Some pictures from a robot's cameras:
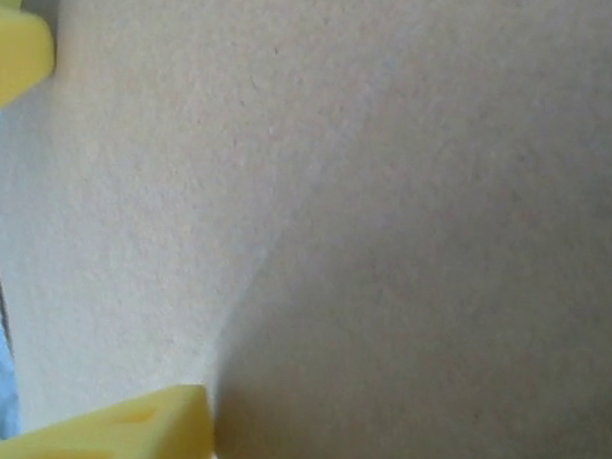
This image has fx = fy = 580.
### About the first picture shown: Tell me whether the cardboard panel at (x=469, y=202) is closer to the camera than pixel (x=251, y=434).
Yes

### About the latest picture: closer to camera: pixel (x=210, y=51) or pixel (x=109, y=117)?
Pixel (x=210, y=51)

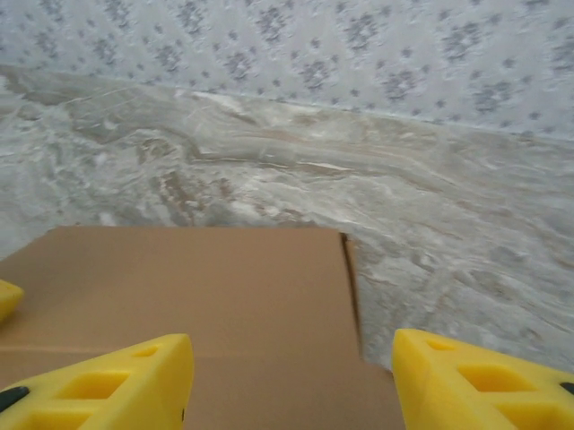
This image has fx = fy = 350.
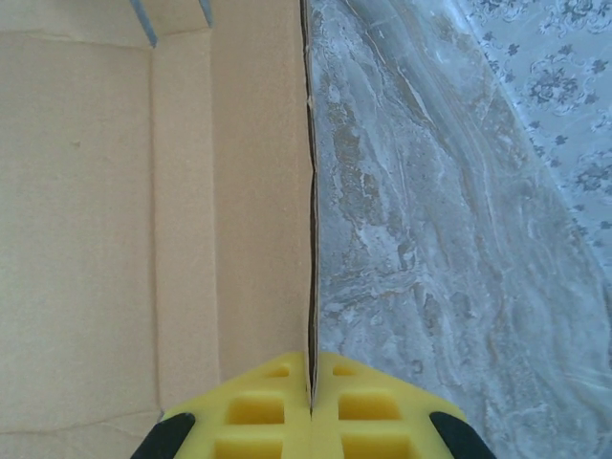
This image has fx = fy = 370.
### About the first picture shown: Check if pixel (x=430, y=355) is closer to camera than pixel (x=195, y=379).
Yes

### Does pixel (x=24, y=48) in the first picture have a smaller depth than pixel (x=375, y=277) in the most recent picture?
Yes

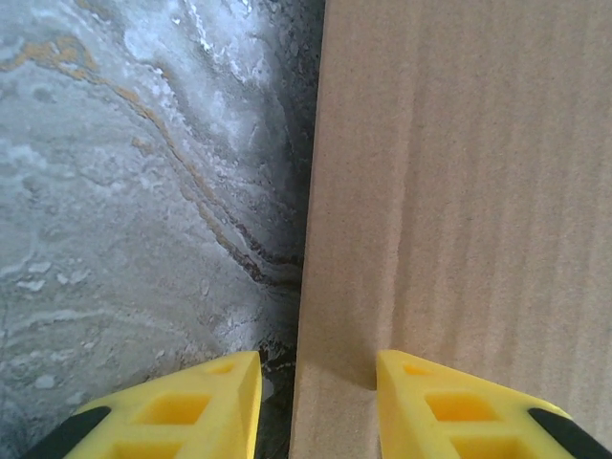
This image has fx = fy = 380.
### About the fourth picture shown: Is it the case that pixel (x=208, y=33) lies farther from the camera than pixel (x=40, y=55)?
Yes

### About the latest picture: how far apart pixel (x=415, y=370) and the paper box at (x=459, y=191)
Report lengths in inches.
About 1.9 inches

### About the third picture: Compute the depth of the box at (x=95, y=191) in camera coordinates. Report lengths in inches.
About 10.6 inches

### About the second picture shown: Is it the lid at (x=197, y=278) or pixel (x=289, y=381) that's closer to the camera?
Pixel (x=289, y=381)

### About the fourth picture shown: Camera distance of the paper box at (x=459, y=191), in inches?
About 3.9 inches

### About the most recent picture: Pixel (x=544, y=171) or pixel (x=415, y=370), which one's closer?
Pixel (x=415, y=370)

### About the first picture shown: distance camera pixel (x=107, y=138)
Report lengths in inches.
About 5.6 inches

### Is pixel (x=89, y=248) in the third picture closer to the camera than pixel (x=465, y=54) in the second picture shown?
Yes

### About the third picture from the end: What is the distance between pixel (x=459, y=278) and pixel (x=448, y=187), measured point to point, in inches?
About 4.5 inches

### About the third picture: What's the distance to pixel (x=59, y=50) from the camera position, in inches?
About 10.6 inches

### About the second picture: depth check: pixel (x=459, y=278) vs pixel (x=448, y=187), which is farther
Pixel (x=448, y=187)

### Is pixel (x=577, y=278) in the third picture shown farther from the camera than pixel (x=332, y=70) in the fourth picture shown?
Yes

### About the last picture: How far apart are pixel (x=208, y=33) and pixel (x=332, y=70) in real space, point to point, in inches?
About 1.2 inches

